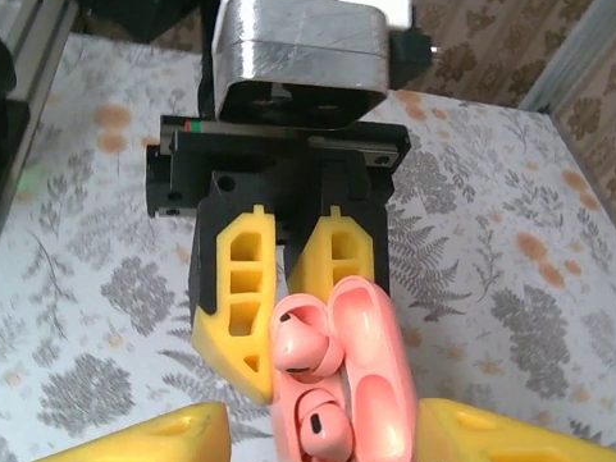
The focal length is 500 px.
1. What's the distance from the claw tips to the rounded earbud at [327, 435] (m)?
about 0.052 m
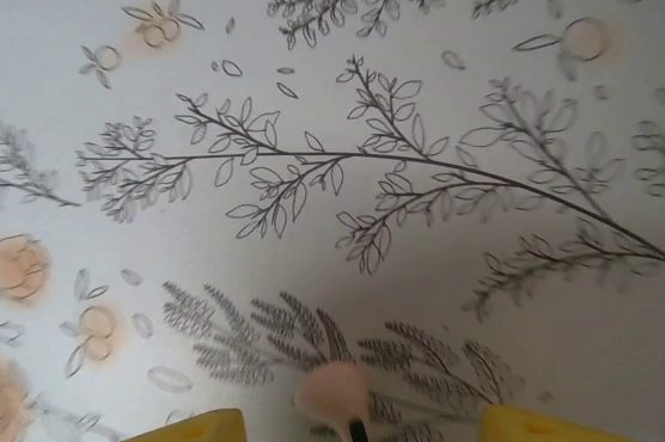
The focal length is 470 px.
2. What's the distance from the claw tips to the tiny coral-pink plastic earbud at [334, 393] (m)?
about 0.016 m
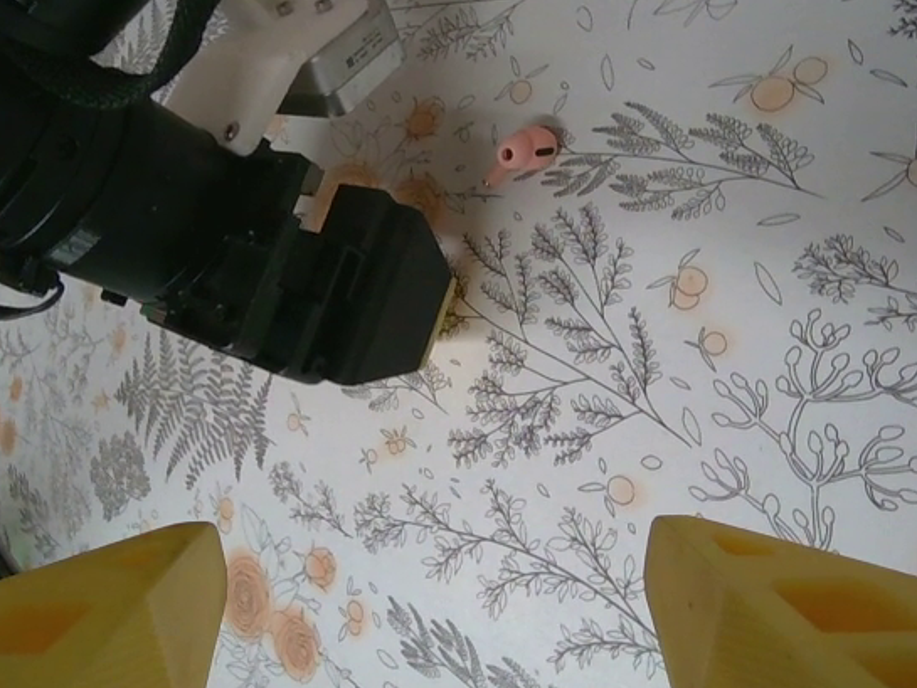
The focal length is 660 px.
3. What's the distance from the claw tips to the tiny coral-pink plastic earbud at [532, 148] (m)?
about 0.166 m
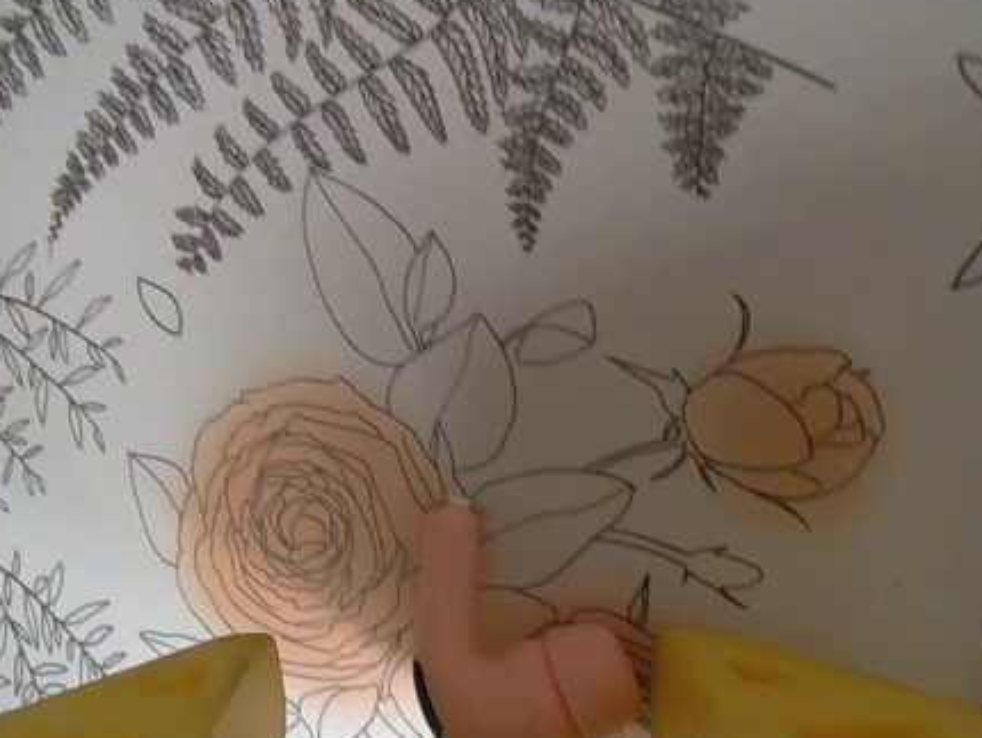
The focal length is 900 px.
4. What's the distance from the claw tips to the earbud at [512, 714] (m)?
about 0.007 m
